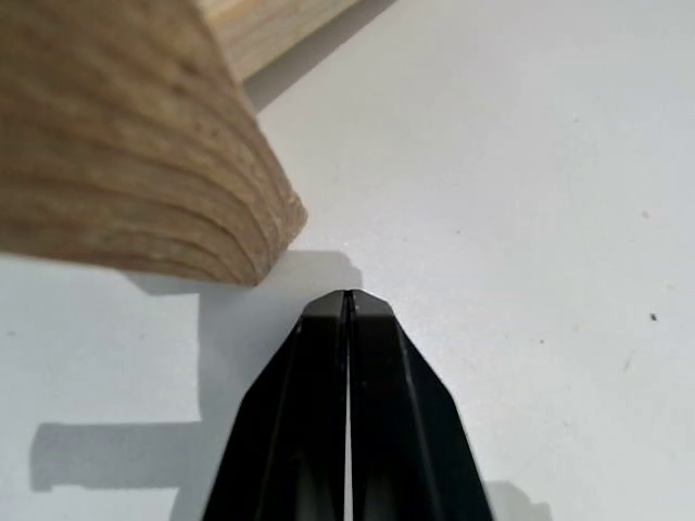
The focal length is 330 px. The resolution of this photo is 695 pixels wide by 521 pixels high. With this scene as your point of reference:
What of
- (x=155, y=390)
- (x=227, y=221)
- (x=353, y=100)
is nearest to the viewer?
(x=227, y=221)

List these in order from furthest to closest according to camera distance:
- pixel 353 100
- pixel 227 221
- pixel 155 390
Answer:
pixel 353 100 → pixel 155 390 → pixel 227 221

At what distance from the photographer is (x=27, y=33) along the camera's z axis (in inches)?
1.16

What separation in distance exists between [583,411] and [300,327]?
0.281 feet

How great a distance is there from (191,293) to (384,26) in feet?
0.38

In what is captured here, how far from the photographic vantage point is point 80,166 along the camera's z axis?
41 millimetres

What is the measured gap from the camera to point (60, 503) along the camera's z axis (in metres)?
0.08

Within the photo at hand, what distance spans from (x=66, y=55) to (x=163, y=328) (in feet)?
0.25

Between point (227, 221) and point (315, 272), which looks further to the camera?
point (315, 272)

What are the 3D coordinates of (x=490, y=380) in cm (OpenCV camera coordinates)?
(4.2, 2.9, 9.7)

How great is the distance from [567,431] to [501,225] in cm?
6.4

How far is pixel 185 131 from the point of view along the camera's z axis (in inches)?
1.93

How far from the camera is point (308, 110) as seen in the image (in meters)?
0.11

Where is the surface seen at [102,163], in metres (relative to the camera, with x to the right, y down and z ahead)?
(-0.032, -0.015, 0.043)

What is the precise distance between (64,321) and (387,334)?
9.1 cm

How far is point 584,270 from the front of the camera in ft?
0.33

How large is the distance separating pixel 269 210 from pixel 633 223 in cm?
11.6

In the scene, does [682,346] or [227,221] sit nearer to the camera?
[227,221]

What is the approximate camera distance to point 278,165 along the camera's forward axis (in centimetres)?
7.6

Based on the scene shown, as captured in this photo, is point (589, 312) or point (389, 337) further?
point (589, 312)

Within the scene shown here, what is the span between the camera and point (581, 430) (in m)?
0.10

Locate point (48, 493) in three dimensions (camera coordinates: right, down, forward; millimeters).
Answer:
(-78, 56, 84)

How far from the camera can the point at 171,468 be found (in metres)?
0.09
